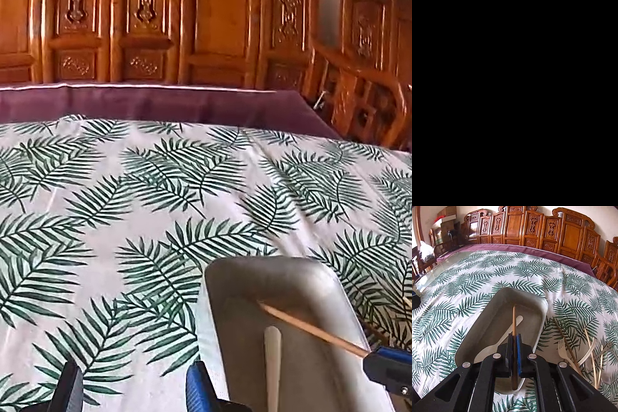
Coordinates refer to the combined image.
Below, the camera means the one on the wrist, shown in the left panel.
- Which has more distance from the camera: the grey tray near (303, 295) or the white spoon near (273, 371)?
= grey tray
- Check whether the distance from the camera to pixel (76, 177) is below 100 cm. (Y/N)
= Y
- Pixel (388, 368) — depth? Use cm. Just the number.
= 18.6
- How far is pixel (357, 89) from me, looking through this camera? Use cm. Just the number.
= 100.0
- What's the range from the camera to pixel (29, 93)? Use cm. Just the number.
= 101.9
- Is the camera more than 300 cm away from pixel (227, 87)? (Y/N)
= N
